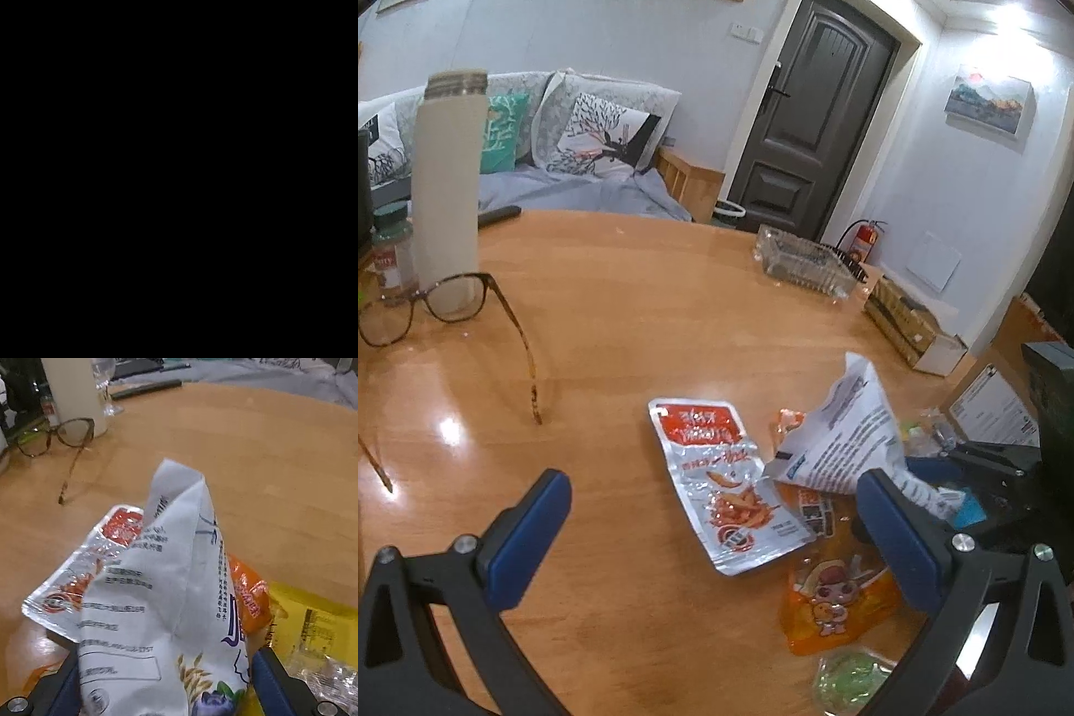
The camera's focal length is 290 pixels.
Q: closer one? the white snack bag at pixel (166,614) / the yellow packet at pixel (323,633)
A: The white snack bag.
Q: is pixel (170,386) behind pixel (289,527) depth-wise
Write 1 for yes and 0 for no.
A: 1
Q: For pixel (189,363) and pixel (56,470), whose distance to the camera is larger?
A: Pixel (189,363).
